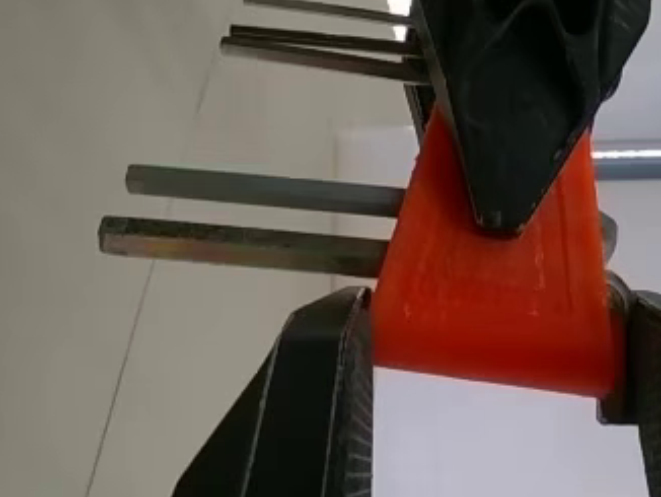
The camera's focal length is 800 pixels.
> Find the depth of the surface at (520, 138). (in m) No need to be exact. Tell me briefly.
From the viewpoint of this photo, the surface at (520, 138) is 0.10 metres away.
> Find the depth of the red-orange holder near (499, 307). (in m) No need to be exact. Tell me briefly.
From the viewpoint of this photo, the red-orange holder near (499, 307) is 0.10 metres away.
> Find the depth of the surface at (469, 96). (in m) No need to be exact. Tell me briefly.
From the viewpoint of this photo, the surface at (469, 96) is 0.10 metres away.
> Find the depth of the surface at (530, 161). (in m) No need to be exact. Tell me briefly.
From the viewpoint of this photo, the surface at (530, 161) is 0.10 metres away.
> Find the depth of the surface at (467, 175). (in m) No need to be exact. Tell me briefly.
From the viewpoint of this photo, the surface at (467, 175) is 0.10 metres away.
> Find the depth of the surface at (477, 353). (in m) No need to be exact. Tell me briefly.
From the viewpoint of this photo, the surface at (477, 353) is 0.09 metres away.
